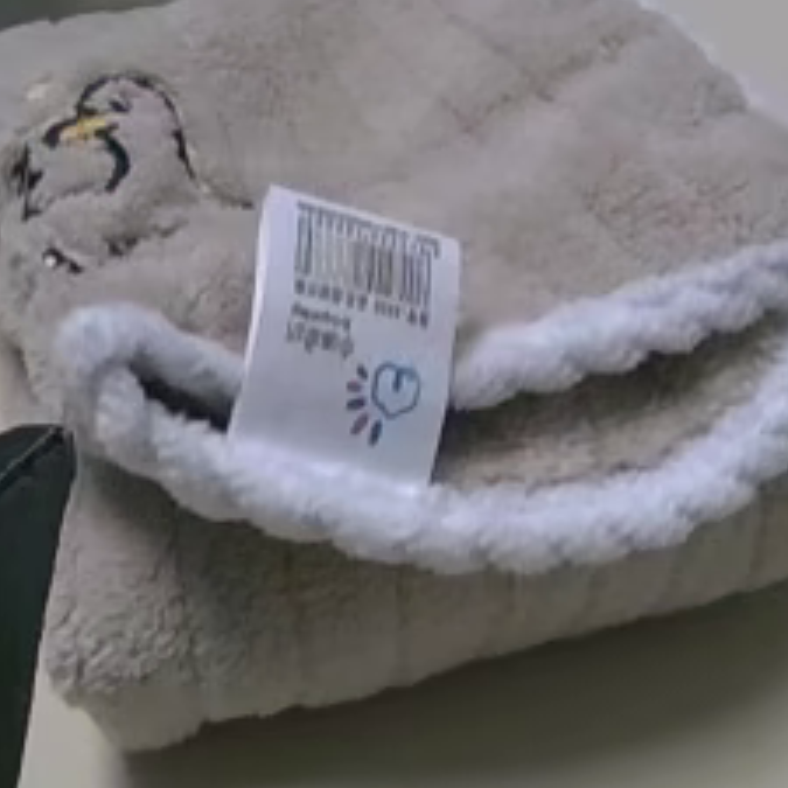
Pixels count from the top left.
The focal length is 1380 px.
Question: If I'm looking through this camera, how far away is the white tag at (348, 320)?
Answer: Roughly 15.9 cm from the viewpoint.

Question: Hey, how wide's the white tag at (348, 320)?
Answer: About 2.4 cm.

